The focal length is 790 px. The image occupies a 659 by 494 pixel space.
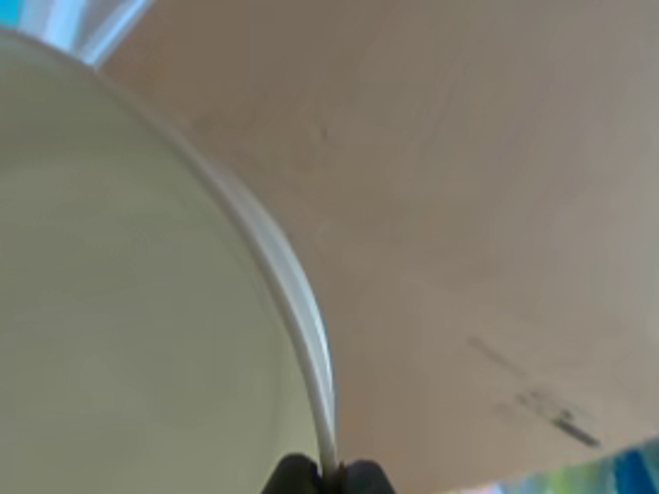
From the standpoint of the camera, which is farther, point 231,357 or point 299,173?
point 299,173

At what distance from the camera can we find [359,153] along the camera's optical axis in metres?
0.718

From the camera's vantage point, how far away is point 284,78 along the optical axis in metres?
0.683

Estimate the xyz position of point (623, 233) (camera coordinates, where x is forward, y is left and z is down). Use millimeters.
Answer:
(673, -252, -12)

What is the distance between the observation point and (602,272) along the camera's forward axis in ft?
2.356

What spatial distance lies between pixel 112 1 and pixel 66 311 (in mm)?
197

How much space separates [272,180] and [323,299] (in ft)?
0.625

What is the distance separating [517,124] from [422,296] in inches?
10.81

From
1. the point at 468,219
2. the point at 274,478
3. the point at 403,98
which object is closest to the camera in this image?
the point at 274,478

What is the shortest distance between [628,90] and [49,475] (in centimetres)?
51.5

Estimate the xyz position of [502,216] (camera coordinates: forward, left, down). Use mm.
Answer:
(713, -157, -28)

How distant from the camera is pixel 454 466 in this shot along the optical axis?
3.719 ft

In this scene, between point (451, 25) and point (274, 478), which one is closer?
point (274, 478)

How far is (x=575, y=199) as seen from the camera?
0.664 metres

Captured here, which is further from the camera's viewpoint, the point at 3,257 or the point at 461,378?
the point at 461,378

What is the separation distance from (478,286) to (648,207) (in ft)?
0.686

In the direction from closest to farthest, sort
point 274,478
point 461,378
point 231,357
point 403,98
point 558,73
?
point 274,478, point 231,357, point 558,73, point 403,98, point 461,378

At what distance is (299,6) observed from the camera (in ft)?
2.020

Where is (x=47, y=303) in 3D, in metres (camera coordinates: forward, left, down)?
(0.153, 0.055, 0.011)

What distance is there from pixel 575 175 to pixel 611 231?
0.226 ft

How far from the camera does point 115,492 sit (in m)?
0.156

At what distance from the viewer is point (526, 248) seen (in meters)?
0.733

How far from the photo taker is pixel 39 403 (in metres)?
0.155
